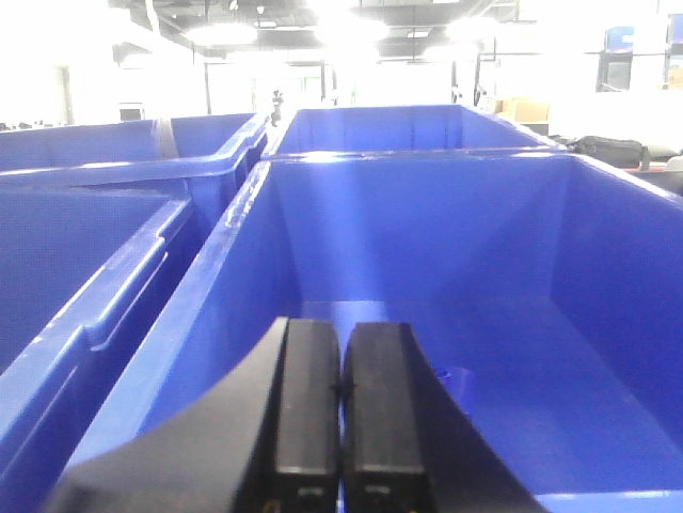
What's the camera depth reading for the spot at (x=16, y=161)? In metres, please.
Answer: 0.779
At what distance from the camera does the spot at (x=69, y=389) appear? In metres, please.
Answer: 0.239
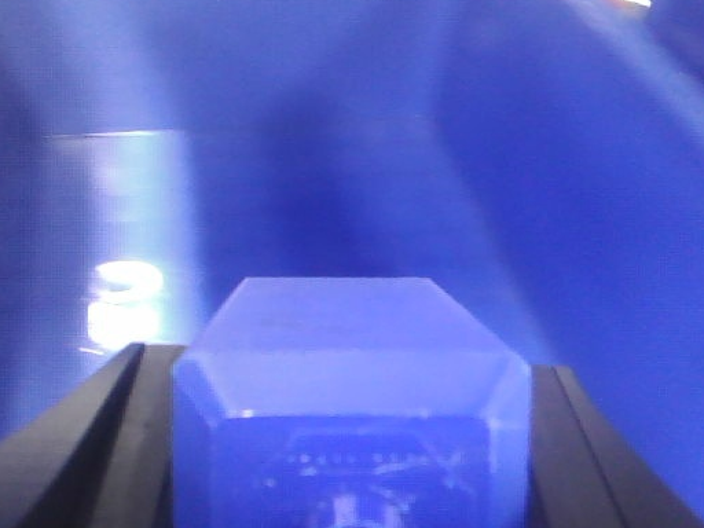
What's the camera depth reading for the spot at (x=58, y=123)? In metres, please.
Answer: 0.466
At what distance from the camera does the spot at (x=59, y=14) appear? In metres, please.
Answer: 0.419
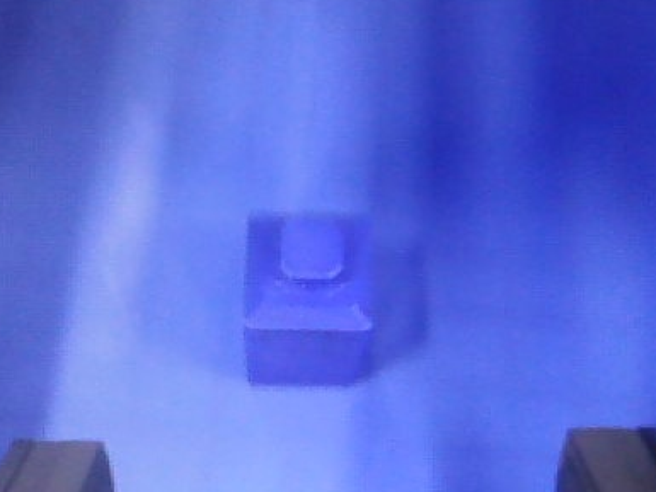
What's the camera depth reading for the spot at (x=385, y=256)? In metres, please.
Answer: 0.407
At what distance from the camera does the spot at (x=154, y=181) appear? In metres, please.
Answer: 0.416
